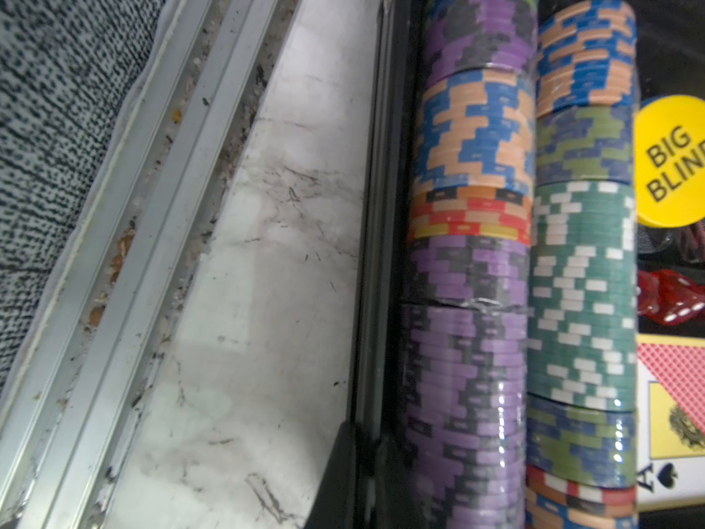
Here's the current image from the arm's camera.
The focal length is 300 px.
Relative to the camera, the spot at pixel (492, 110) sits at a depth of 0.082 meters.
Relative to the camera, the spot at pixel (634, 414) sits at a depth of 0.084 meters.
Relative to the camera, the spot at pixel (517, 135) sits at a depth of 0.083 meters.
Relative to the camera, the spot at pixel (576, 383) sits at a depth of 0.085 meters.
